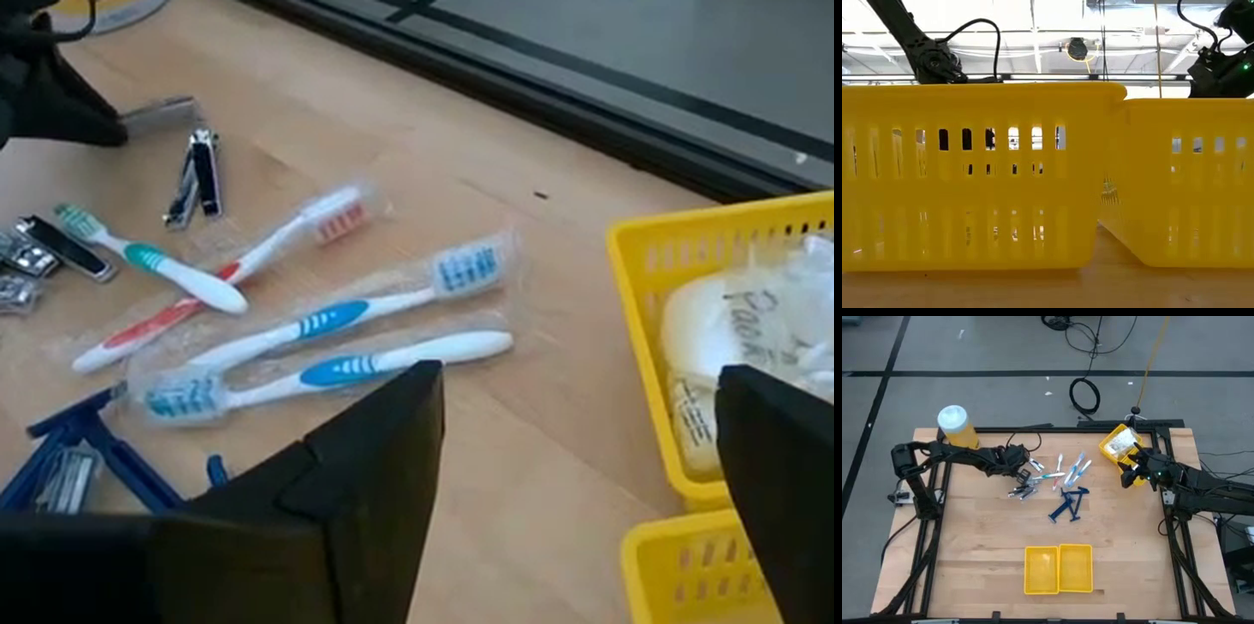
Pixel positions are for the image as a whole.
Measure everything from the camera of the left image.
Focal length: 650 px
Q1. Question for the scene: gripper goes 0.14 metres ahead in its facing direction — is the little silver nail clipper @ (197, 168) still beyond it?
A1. Yes.

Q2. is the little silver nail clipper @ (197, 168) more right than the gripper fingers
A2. No.

